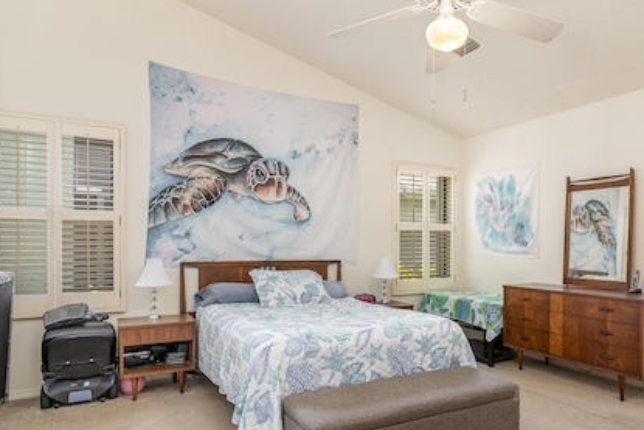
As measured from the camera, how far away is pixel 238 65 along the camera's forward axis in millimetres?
5055

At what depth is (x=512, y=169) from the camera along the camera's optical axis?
523cm

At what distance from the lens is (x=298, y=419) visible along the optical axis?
2355 millimetres

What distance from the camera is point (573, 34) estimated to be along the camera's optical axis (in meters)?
3.45

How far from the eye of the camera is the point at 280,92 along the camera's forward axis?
519 centimetres

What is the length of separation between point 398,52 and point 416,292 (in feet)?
8.93

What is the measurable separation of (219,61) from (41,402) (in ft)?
10.8

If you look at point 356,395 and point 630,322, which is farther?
point 630,322

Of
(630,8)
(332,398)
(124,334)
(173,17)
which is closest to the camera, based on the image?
(332,398)

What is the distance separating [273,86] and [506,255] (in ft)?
10.2

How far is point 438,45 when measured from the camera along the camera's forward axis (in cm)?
222

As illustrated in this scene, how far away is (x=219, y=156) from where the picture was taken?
4.90 metres

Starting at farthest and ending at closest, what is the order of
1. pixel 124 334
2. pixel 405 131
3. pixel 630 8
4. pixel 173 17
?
pixel 405 131 → pixel 173 17 → pixel 124 334 → pixel 630 8

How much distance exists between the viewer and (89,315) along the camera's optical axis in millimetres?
4070

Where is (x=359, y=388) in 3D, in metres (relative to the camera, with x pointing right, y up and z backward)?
(0.21, -0.98, -2.65)

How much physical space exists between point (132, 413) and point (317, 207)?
8.46ft

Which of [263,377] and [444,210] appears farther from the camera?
[444,210]

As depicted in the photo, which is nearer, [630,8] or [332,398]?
[332,398]

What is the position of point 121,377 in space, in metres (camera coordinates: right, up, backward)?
(-1.54, -1.29, -3.95)

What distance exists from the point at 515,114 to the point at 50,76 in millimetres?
4241

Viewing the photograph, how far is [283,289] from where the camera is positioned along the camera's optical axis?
435 centimetres

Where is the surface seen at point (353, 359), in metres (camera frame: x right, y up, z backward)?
(0.19, -0.87, -2.87)

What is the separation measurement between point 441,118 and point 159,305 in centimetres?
361
